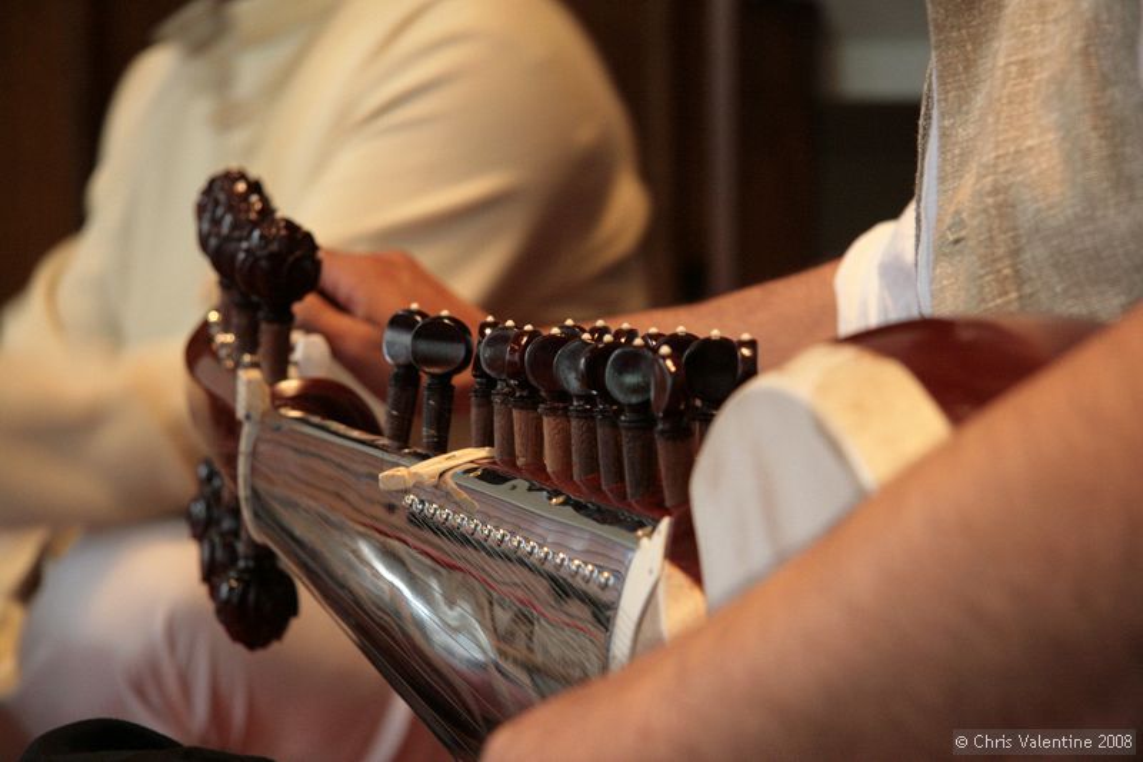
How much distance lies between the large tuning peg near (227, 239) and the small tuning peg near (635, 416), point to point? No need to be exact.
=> From the large tuning peg near (227, 239) to the small tuning peg near (635, 416) it is 0.6 m.
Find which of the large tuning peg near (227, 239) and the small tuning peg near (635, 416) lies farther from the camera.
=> In terms of distance to the camera, between the large tuning peg near (227, 239) and the small tuning peg near (635, 416) the larger belongs to the large tuning peg.
